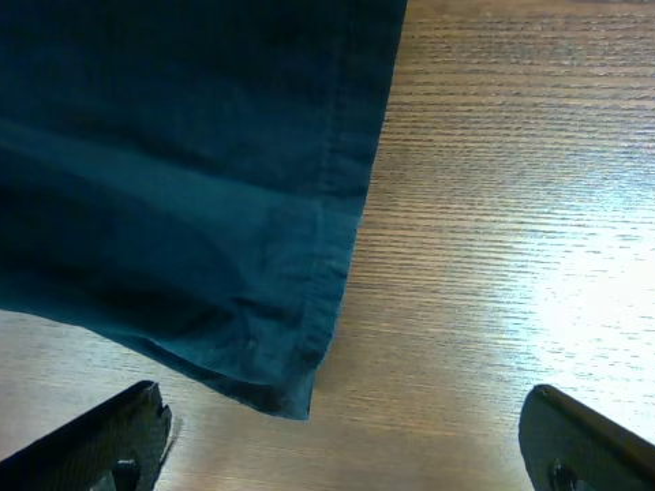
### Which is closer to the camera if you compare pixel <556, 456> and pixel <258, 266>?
pixel <556, 456>

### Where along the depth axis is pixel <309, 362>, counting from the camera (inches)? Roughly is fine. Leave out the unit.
8

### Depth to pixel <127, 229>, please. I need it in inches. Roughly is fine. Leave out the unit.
7

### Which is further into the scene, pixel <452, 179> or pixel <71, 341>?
pixel <71, 341>

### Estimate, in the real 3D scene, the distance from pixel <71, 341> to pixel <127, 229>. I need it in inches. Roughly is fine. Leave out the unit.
3

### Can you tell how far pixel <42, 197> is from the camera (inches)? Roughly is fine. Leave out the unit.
7

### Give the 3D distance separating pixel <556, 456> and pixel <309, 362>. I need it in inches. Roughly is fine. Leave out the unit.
5

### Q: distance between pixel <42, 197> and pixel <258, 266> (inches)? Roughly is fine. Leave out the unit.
4

